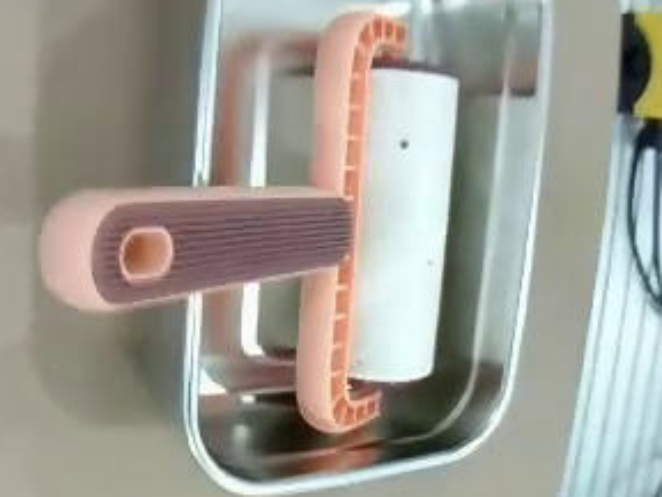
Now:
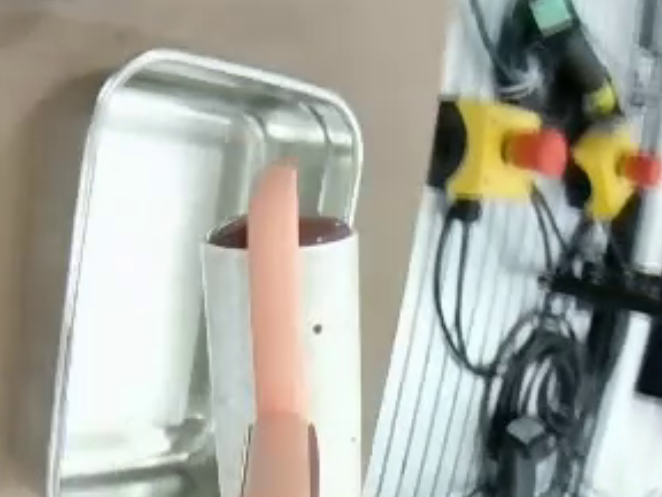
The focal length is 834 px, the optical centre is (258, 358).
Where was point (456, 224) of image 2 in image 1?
[647, 152]
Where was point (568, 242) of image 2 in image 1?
out of view
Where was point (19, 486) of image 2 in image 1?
[155, 423]
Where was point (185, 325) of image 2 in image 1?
hidden
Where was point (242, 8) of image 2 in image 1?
out of view
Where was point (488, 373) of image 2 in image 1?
out of view
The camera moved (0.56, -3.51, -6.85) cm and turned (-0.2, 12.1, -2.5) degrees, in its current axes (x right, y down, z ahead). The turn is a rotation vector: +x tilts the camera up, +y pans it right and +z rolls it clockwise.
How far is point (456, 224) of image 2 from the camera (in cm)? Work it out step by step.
Same point in image 1: (647, 152)
Lens distortion: too large to triangulate
Depth by eye ≈ 72.9 cm
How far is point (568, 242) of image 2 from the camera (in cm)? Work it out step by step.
Same point in image 1: out of view, so can't triangulate
Depth by eye ≈ 86.1 cm
